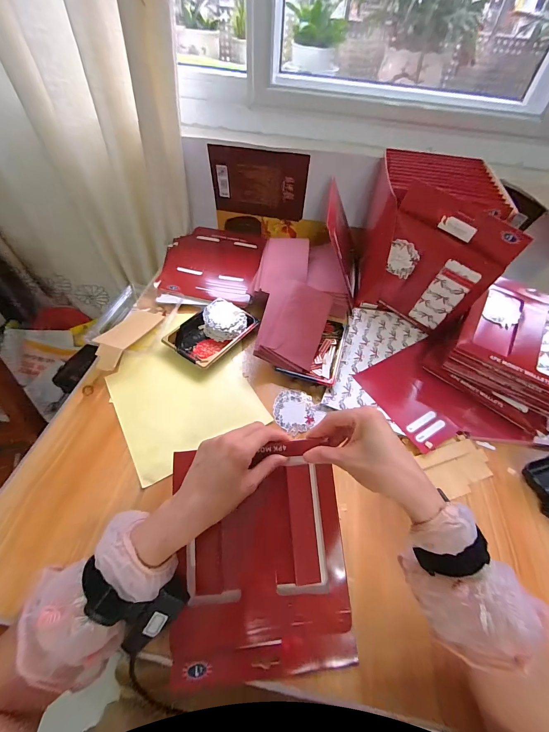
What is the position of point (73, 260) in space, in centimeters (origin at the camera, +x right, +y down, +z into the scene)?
(-65.0, -34.1, 98.1)

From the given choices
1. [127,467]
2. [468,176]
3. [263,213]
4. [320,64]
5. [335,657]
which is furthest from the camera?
[320,64]

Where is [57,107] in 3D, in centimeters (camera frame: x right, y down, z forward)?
(-45.4, -54.0, 63.4)

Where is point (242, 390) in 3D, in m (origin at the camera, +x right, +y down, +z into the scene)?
(-0.056, 0.043, 0.535)

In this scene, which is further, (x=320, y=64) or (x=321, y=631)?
(x=320, y=64)

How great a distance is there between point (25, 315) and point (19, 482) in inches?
36.92

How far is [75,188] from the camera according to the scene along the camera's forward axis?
2.518 feet

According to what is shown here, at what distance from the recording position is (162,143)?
2.109 feet

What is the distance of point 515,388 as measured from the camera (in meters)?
0.488

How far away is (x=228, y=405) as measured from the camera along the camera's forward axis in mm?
513

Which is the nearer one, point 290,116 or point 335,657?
point 335,657

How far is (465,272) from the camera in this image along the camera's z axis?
506 millimetres

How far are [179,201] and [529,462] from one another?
0.894 metres

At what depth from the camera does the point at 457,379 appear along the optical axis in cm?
53.1

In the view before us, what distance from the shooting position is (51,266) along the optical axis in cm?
102.4

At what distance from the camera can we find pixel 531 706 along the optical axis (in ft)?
0.906

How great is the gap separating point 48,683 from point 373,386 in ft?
1.859

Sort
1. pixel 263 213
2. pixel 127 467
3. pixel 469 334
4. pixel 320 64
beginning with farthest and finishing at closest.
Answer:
1. pixel 320 64
2. pixel 263 213
3. pixel 469 334
4. pixel 127 467

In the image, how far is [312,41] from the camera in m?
0.894

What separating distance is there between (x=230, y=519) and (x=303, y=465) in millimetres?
107

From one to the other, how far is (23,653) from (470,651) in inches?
14.96

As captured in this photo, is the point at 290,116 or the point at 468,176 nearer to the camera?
the point at 468,176

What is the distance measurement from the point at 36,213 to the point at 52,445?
76.0 cm
